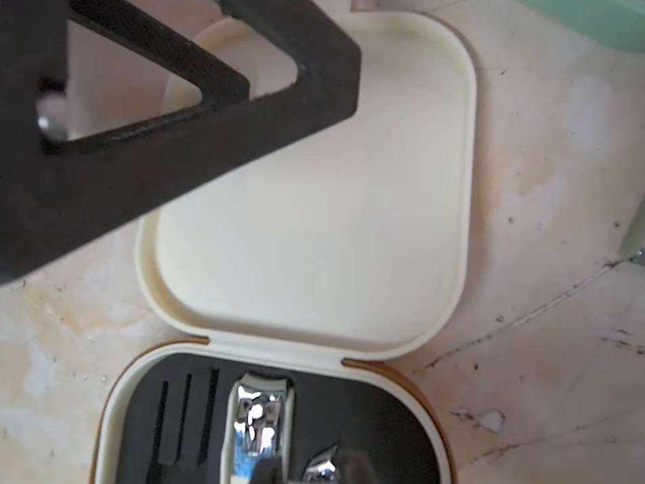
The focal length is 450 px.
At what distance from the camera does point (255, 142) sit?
3.60 inches

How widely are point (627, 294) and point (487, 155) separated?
5.6cm

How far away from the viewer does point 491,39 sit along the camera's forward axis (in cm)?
15.5

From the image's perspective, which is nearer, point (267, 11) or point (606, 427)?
point (267, 11)

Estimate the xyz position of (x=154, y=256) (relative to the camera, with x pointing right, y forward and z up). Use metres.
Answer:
(-0.062, 0.163, -0.005)

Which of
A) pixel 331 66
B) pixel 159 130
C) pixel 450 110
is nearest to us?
pixel 159 130

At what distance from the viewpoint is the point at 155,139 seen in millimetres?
76

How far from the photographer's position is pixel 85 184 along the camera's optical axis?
0.066 m

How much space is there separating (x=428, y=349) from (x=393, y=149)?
0.062m

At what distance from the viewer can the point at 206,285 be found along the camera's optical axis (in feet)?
0.519

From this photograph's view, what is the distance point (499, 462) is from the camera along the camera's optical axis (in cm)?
13.9

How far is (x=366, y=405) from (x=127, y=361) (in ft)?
0.289

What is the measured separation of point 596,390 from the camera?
0.137 metres

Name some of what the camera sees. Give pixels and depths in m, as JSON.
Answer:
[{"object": "cream case", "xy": [101, 472], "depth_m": 0.149}]

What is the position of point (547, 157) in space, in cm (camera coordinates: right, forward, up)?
(7.1, 14.8, 2.5)

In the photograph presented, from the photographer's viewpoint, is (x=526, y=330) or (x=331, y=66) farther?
(x=526, y=330)

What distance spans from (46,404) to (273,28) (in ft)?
0.503

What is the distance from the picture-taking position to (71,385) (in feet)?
0.537
